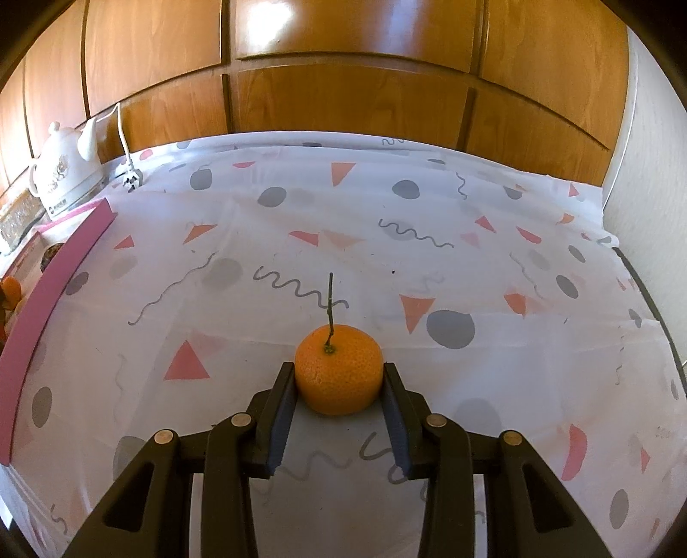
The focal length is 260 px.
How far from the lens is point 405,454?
0.221 feet

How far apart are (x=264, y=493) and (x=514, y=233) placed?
12.03 inches

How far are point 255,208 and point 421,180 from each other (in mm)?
174

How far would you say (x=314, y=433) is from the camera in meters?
0.10

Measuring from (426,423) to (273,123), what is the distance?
1.450ft

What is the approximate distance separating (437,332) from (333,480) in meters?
0.10

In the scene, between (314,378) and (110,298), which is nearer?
(314,378)

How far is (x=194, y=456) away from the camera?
0.06 metres

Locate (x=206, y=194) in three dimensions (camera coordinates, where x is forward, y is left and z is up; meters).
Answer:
(0.246, 0.143, 0.114)

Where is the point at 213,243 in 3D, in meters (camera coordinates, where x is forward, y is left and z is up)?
(0.193, 0.101, 0.045)

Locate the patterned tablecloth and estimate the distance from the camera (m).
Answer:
(494, 266), 0.191 m

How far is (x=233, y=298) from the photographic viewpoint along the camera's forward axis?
156mm

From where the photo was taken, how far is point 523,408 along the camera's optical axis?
0.361 ft

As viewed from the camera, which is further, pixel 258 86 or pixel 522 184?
pixel 522 184

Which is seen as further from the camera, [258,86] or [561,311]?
[258,86]

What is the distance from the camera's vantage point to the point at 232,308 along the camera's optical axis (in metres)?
0.15

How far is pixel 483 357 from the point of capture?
0.439 ft

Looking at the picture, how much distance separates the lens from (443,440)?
0.213 ft
